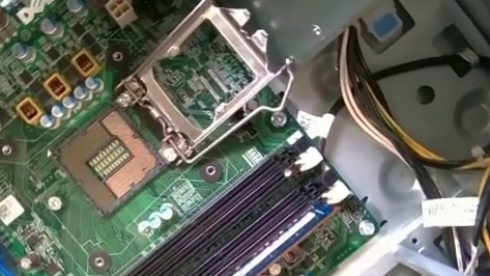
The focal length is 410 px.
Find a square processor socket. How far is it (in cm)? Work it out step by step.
Location: (106, 157)
Edge pixels: (82, 129), (135, 191)
Size in the image = sqrt((135 - 82)**2 + (191 - 129)**2) = 82 px
True size ~ 4.1 cm
Depth = focal length * true size / size in the image = 410 * 4.1 / 82 = 20.5 cm
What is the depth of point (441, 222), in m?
0.186
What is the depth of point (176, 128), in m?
0.202
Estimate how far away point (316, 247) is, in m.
0.212
